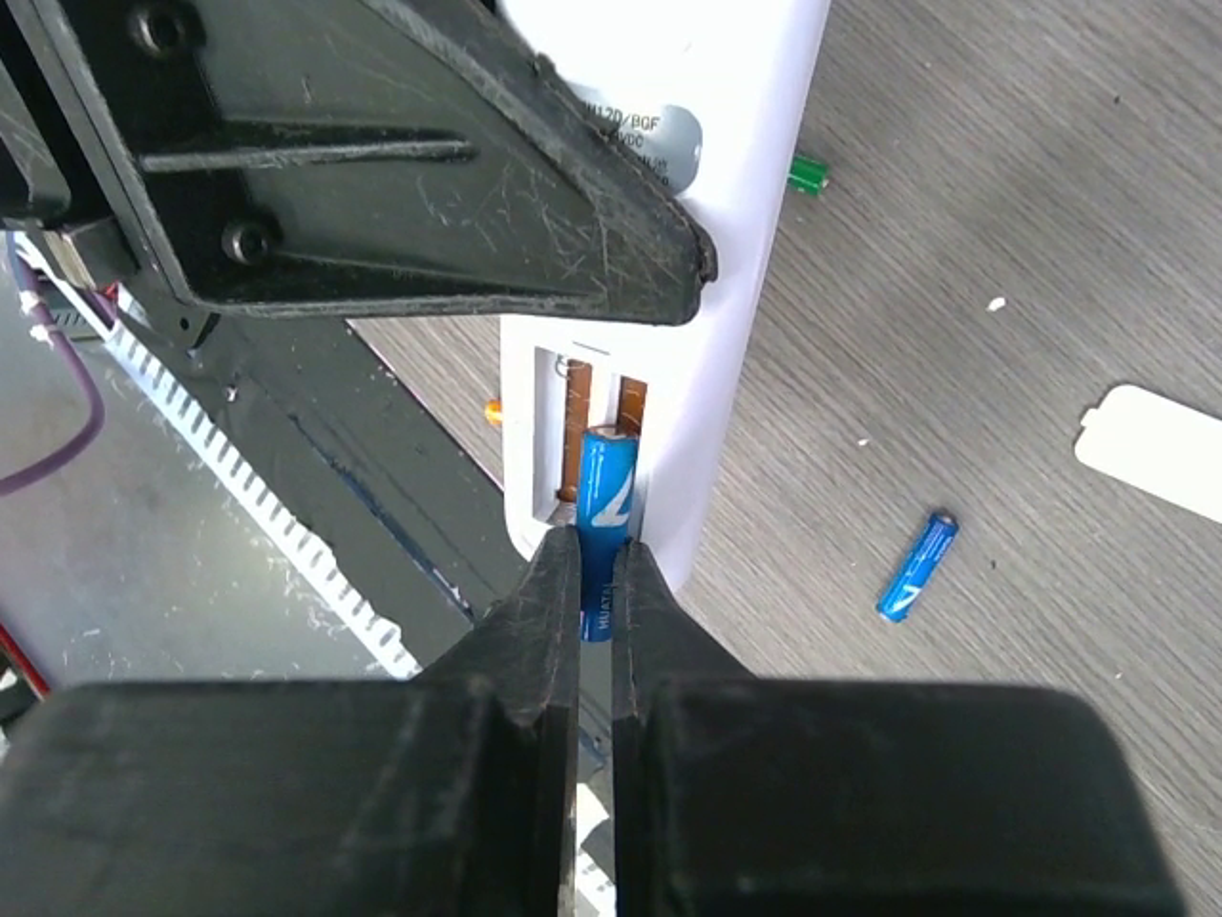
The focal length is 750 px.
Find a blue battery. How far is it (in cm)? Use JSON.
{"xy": [927, 553], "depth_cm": 25.8}
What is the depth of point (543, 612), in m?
0.10
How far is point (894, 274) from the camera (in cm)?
24.8
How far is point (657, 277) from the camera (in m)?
0.10
